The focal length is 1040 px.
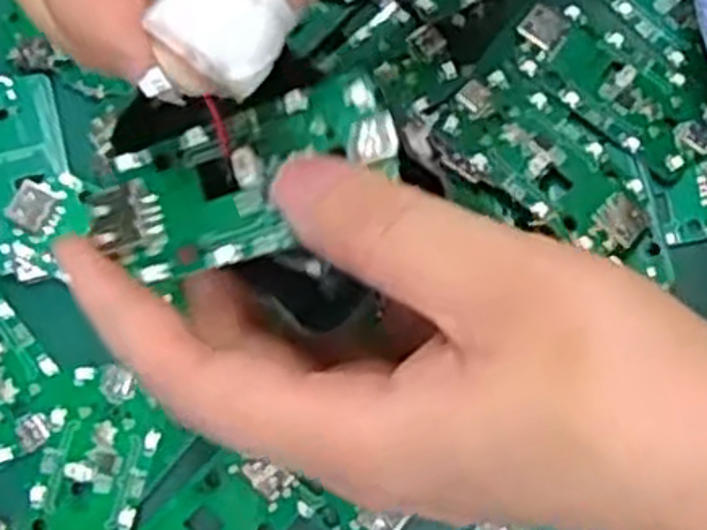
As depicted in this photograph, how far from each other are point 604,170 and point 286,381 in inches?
5.67

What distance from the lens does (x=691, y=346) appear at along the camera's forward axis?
178mm

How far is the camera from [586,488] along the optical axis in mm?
174

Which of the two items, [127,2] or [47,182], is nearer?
[127,2]

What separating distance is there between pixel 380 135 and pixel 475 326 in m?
0.050

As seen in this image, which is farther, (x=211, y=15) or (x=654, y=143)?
(x=654, y=143)

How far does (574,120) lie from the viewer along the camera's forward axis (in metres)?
0.302

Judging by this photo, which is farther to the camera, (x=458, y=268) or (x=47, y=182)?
(x=47, y=182)

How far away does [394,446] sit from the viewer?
17.8 centimetres

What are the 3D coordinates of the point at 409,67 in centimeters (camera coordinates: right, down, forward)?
(1.7, -5.8, 30.6)

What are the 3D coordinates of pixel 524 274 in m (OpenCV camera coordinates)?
(0.030, 0.002, 0.181)

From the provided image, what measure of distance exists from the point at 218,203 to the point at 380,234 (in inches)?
1.74

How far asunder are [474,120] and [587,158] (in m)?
0.035

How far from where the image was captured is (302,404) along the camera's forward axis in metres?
0.187

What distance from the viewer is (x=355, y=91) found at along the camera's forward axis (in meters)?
0.214

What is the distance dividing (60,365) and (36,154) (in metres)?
0.065

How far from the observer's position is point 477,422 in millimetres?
174

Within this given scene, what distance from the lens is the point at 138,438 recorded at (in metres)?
0.294

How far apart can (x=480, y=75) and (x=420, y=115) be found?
0.070 ft

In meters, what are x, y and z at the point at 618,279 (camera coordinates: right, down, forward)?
(0.047, 0.003, 0.182)

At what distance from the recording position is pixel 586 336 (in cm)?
17.6
